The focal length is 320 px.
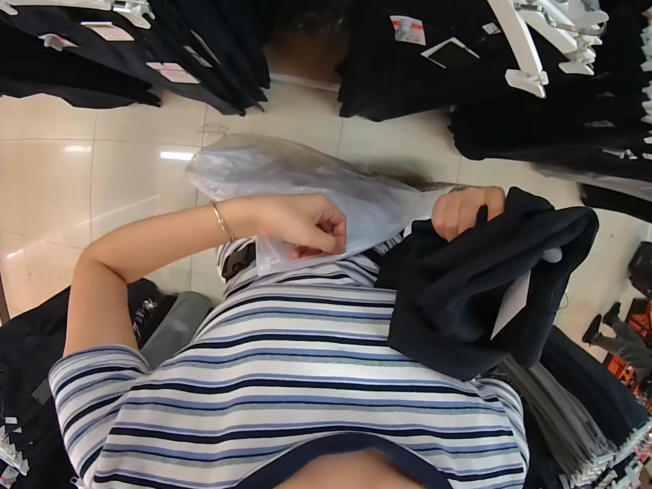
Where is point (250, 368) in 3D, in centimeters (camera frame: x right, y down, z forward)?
(-4.8, 8.3, 19.6)

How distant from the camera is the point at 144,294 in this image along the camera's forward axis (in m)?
1.34

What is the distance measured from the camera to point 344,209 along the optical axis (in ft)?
1.42

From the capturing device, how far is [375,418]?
0.19 m

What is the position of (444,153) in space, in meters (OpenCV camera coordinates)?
(0.576, -0.420, 1.396)

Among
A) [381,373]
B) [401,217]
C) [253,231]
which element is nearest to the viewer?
[381,373]

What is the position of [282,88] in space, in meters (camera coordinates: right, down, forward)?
(-0.171, -0.680, 1.251)

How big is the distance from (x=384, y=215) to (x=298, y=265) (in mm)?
167

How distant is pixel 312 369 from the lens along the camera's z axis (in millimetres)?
207

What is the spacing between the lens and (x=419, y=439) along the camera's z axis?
0.18 metres

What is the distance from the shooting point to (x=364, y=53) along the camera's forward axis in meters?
0.75

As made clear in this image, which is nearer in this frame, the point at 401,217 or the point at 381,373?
the point at 381,373

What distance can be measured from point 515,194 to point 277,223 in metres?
0.23

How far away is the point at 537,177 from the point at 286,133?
141.5 cm

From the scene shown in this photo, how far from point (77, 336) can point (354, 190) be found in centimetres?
43.9

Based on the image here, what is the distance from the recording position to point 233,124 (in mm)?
1295

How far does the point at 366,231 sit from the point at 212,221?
19.8cm

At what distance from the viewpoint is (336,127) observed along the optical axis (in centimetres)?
133.2

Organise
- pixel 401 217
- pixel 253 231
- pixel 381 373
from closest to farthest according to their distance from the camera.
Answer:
pixel 381 373 → pixel 253 231 → pixel 401 217

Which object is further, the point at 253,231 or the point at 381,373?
the point at 253,231

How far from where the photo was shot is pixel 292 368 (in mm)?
203

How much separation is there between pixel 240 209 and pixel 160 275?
1398 millimetres
